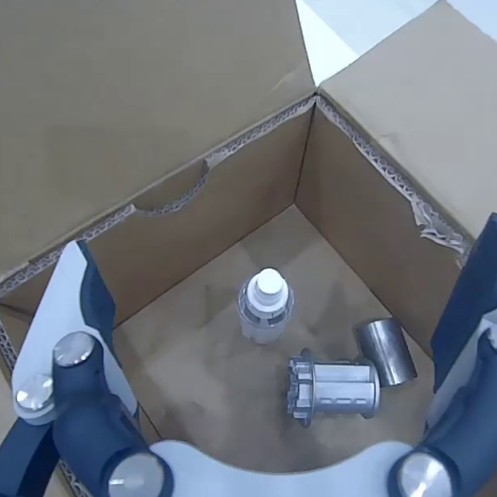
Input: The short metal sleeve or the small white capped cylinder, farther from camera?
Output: the short metal sleeve
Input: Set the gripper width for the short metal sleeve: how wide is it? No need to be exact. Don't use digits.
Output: thirty-six millimetres
